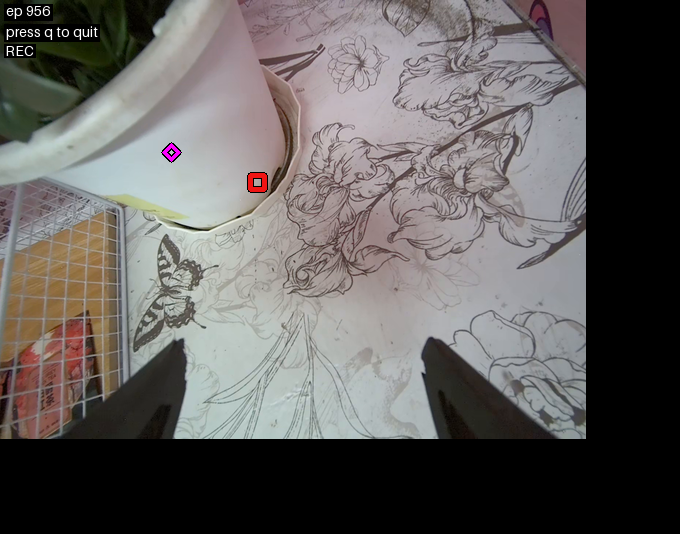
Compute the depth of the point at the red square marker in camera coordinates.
approximately 187 mm
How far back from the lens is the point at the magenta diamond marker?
approximately 121 mm
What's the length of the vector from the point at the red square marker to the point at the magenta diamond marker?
approximately 73 mm
